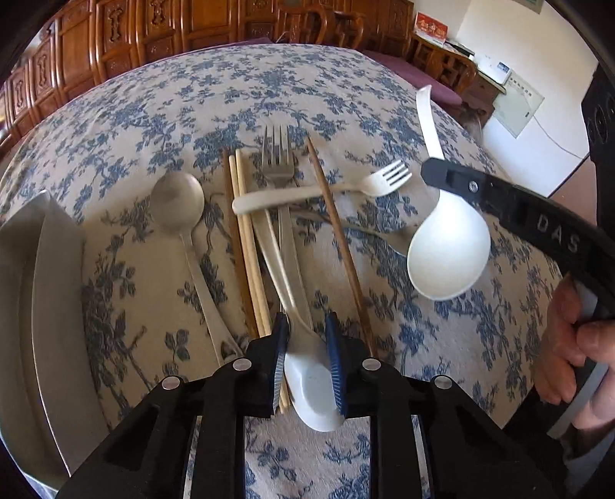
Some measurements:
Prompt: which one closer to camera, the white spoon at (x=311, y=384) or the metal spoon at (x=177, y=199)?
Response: the white spoon

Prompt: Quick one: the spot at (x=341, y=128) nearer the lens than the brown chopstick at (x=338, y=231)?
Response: no

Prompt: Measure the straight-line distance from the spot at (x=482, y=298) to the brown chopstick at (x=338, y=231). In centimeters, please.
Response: 14.1 centimeters

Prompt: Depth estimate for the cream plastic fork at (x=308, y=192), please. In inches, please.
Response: 6.5 inches

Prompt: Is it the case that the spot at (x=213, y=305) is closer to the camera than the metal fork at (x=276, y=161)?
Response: yes

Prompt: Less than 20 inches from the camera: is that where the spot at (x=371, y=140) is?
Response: yes

